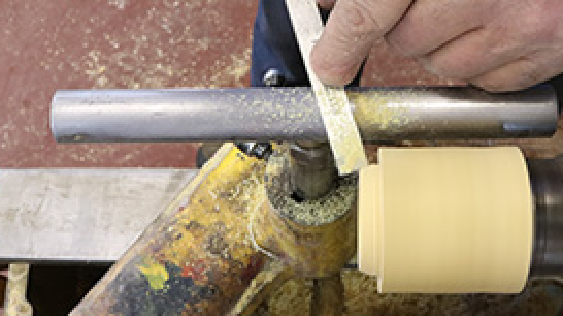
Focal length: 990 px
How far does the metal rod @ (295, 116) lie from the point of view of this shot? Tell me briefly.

About 58.2 cm from the camera.

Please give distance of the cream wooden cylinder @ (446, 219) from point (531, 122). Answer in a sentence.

I'd say 9.0 cm.

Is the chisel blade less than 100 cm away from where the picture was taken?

Yes.

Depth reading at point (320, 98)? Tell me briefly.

Maybe 59.5 cm.

